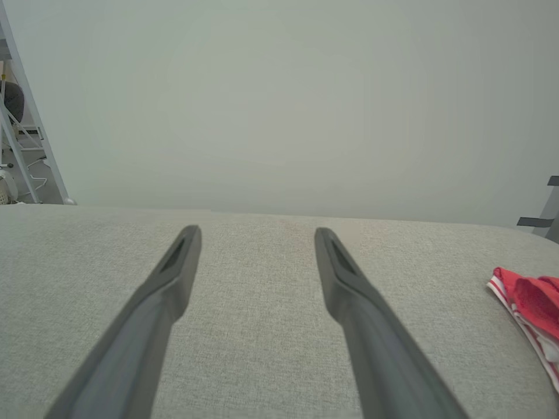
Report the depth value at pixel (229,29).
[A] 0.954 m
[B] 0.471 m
[B]
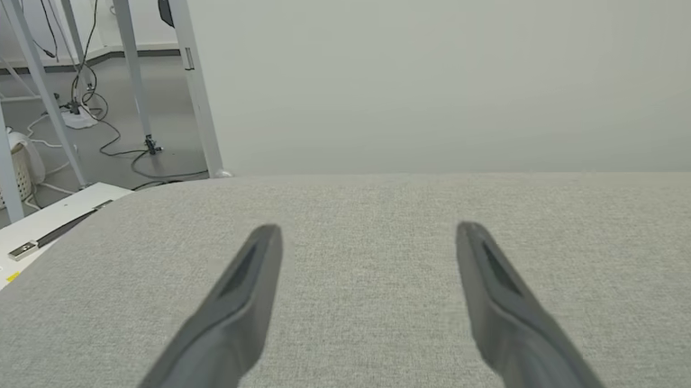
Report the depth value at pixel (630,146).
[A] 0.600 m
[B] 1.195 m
[A]
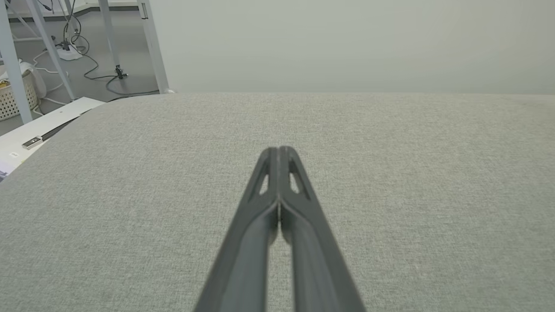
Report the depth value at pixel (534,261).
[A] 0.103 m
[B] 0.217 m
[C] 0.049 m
[B]
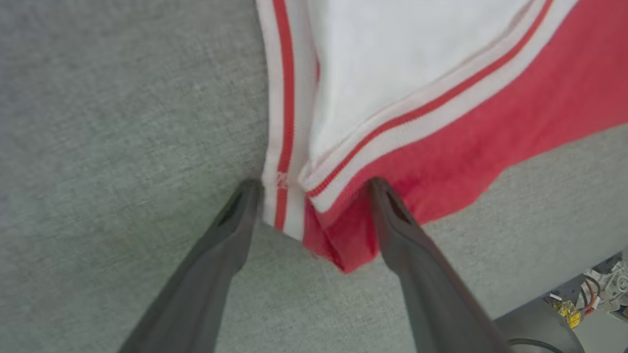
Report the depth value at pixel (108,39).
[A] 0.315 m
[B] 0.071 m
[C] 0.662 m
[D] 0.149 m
[B]
